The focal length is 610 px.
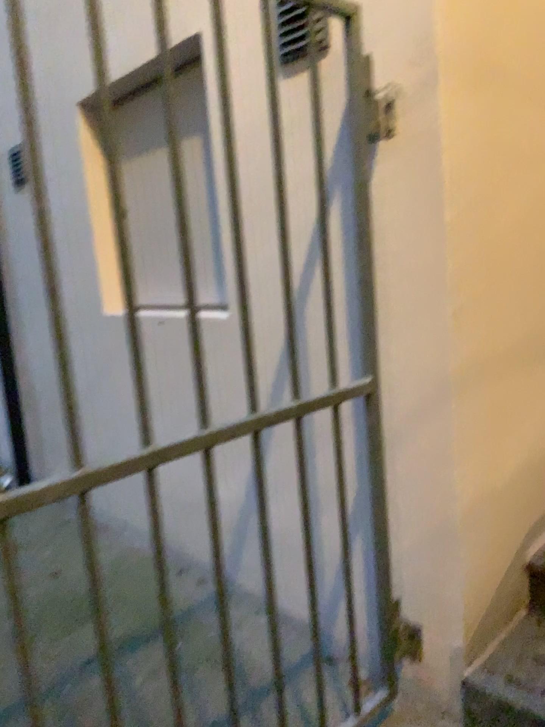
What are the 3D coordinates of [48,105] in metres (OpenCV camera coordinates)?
(-0.93, -1.04, 2.54)

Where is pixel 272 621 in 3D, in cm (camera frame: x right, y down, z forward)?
(0, 76, 175)

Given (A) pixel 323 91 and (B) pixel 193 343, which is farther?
(B) pixel 193 343

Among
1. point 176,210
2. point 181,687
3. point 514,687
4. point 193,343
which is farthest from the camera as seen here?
point 193,343

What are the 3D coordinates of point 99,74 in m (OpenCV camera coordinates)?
(-0.67, -1.09, 2.37)

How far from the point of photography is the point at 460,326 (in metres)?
1.45

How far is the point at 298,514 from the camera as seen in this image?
1.89 meters

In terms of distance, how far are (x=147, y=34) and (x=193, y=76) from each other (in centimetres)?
48

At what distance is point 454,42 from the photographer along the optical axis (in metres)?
1.32

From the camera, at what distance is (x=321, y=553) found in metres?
1.78

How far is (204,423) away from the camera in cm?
221

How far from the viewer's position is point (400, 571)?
1.63 meters

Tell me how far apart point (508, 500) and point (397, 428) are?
35 centimetres

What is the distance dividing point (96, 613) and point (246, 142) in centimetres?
136

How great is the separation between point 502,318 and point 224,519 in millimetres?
1061

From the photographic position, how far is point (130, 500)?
8.43ft

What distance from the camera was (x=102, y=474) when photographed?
1.00 m

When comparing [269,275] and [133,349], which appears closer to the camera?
[133,349]

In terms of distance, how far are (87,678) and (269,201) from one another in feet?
4.83

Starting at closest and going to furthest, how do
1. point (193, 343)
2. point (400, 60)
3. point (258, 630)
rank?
1. point (400, 60)
2. point (258, 630)
3. point (193, 343)

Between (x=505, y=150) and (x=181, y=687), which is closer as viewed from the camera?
(x=505, y=150)

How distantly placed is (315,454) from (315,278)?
1.65ft

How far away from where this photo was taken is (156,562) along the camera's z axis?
1.15 metres
